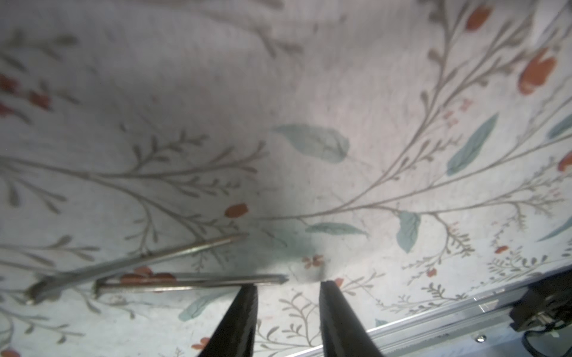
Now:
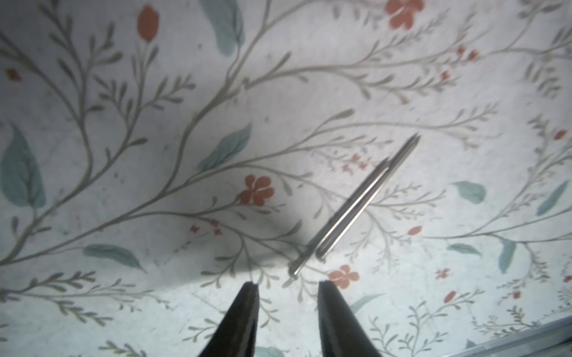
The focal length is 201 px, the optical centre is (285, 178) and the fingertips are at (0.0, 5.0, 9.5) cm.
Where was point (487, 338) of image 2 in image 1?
[402, 315]
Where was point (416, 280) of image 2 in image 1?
[273, 273]
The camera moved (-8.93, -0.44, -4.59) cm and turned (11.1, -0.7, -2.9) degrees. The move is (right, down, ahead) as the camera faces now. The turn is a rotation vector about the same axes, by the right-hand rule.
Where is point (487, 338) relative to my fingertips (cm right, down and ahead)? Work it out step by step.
In image 1: (402, 315)
Lens distortion: small
With the camera's turn undone = (402, 315) rotated by (-11.1, 0.7, 2.9) degrees = (417, 391)
Parallax in x = 417 - 487 = -70 px
Pixels from centre = 417 - 285 = 132 px
Depth = (focal length × move right - pixels from centre × move ahead) / parallax = (201 × (-8.93) - 132 × (-4.59)) / (-70) = (-1794.93 - (-605.88)) / (-70) = -1189.05 / (-70) = 17.0 cm
Right of the camera ≈ 17.2 cm
Down from the camera ≈ 12.8 cm
From the fingertips = (right, down, depth) - fingertips = (17.2, 12.8, 17.0) - (0.0, 5.0, 9.5) = (17.2, 7.8, 7.5) cm
Would closing now pinch that exact spot? no
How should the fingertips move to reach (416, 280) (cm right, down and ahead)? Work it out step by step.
In image 1: (273, 273)
Lens distortion: small
With the camera's turn undone = (273, 273) rotated by (-11.1, 0.7, 2.9) degrees = (268, 325)
Parallax in x = 268 - 416 = -148 px
Pixels from centre = 268 - 285 = -17 px
Depth = (focal length × move right - pixels from centre × move ahead) / parallax = (201 × (-8.93) - (-17) × (-4.59)) / (-148) = (-1794.93 - 78.03) / (-148) = -1872.96 / (-148) = 12.7 cm
Right of the camera ≈ 8.3 cm
Down from the camera ≈ 6.0 cm
From the fingertips = (right, down, depth) - fingertips = (8.3, 6.0, 12.7) - (0.0, 5.0, 9.5) = (8.3, 1.0, 3.2) cm
Would closing now pinch that exact spot? no
